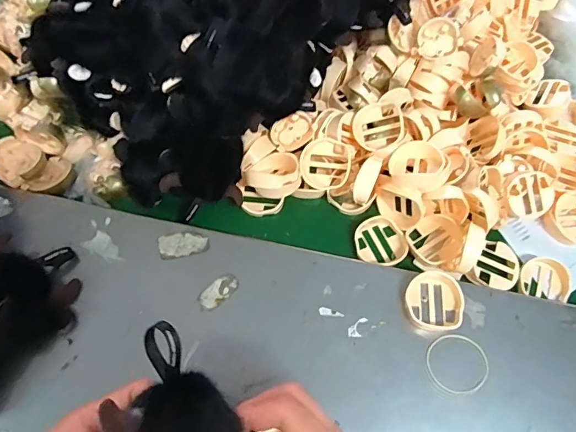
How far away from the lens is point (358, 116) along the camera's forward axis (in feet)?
1.554

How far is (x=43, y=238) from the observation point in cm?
41.7

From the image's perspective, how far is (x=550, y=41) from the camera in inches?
22.43

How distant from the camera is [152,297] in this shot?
403mm

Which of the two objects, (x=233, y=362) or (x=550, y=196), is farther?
(x=550, y=196)

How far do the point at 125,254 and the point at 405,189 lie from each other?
28.9 cm

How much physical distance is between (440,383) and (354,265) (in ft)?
0.439

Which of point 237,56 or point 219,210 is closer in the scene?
point 237,56

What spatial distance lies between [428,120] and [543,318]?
239 millimetres

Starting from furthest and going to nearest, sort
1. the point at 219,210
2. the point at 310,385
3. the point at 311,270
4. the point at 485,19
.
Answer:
1. the point at 485,19
2. the point at 219,210
3. the point at 311,270
4. the point at 310,385

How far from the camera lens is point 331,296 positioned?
0.411 metres

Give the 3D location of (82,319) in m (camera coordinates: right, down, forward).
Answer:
(-0.187, 0.095, 0.393)

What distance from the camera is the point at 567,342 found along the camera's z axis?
1.279ft

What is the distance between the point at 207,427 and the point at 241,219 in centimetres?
26.9

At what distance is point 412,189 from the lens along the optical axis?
0.429 meters

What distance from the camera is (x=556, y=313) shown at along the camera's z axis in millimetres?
404

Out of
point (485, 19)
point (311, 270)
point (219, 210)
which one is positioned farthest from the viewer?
point (485, 19)

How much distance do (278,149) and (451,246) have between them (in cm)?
22.1

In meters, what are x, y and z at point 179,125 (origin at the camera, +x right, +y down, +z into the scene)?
(-0.105, -0.088, 0.414)

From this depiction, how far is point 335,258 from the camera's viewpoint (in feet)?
1.399

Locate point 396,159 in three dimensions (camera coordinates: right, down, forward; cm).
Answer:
(11.8, -6.1, 45.2)

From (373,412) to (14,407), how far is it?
0.990ft

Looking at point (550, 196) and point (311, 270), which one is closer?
point (311, 270)
